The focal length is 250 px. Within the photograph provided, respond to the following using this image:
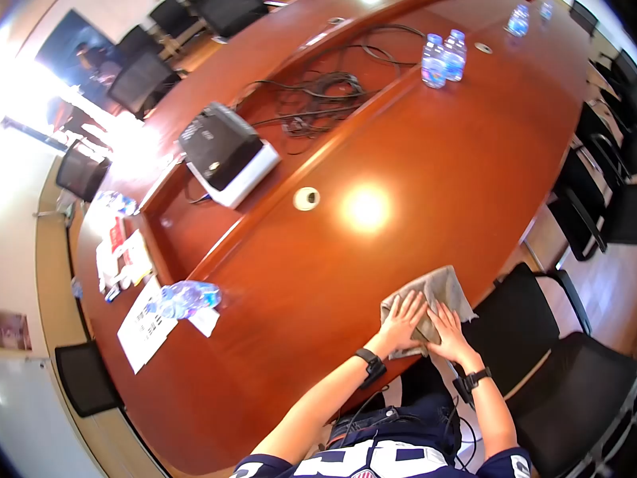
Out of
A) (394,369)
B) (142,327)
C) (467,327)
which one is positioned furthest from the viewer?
(467,327)

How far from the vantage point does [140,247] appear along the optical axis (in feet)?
2.427

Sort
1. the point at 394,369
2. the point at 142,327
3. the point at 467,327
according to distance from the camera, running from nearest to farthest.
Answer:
the point at 394,369 → the point at 142,327 → the point at 467,327

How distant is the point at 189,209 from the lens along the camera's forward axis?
31.61 inches

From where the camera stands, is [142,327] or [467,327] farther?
[467,327]

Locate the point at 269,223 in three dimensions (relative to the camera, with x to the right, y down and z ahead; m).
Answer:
(-0.132, -0.042, 0.657)

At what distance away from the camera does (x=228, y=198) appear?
2.281ft

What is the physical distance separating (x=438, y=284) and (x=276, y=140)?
0.641 metres

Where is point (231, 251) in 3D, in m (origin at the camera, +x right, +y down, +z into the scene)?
(-0.246, 0.034, 0.667)

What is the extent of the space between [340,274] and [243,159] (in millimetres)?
384

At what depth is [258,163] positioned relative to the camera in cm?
65.9

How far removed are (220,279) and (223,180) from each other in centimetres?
27.7

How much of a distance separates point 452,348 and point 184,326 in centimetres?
73.8

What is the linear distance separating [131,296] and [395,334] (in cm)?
92.2

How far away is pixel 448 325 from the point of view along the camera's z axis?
0.476 m

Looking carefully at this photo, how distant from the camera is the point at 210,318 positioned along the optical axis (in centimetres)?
63.1

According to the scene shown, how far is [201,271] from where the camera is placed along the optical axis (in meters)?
0.676

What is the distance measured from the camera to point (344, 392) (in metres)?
0.354

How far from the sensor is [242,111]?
806 millimetres

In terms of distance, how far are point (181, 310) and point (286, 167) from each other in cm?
52.8

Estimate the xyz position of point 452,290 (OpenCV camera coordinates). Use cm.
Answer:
(30.7, 11.7, 49.2)
